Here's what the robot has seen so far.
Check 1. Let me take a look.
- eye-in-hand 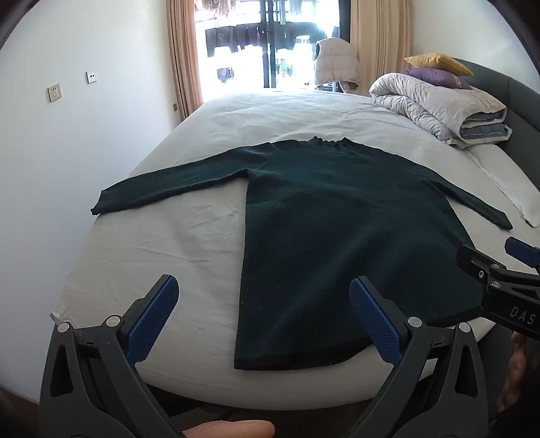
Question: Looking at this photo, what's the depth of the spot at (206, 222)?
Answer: It's roughly 0.314 m from the lens.

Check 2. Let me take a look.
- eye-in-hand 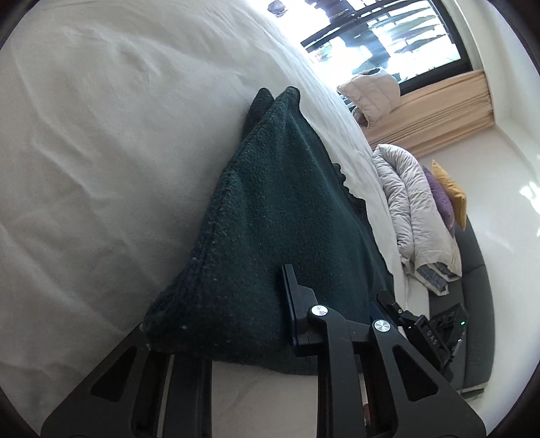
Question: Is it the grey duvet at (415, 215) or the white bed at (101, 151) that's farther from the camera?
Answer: The grey duvet sits farther back.

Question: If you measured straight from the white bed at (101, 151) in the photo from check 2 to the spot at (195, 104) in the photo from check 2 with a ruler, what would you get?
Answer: I'd say 0.098 m.

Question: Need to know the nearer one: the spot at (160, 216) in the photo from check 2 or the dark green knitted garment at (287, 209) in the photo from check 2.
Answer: the spot at (160, 216) in the photo from check 2

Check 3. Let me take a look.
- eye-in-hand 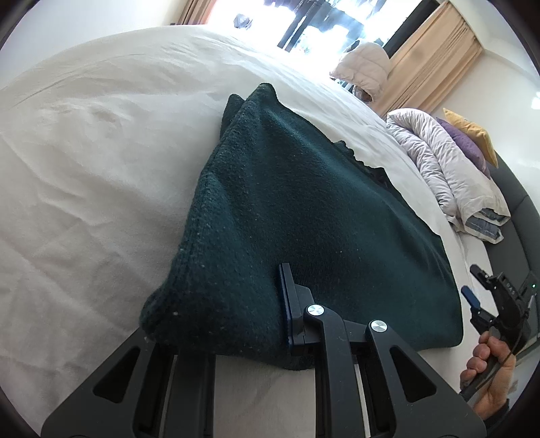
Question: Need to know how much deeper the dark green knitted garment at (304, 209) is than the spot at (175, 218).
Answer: It's 0.032 m deeper.

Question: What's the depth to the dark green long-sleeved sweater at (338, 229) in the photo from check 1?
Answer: About 0.300 m.

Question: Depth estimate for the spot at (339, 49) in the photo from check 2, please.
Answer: Looks like 2.096 m.

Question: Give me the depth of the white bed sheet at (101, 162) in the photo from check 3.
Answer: It's roughly 0.108 m from the lens.

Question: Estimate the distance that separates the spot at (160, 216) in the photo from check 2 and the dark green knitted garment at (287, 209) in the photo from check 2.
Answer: Around 0.090 m.

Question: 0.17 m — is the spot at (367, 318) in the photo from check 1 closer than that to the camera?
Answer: Yep

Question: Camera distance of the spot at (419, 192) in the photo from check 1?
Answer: It's about 0.384 m away.

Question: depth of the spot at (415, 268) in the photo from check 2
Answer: Estimated at 0.806 m.

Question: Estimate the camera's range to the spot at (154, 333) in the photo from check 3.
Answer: Approximately 0.055 m.

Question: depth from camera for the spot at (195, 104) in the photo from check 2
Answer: Around 0.155 m.

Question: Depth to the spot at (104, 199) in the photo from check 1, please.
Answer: 0.358 m.

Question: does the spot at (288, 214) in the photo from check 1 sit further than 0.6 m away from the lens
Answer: Nope

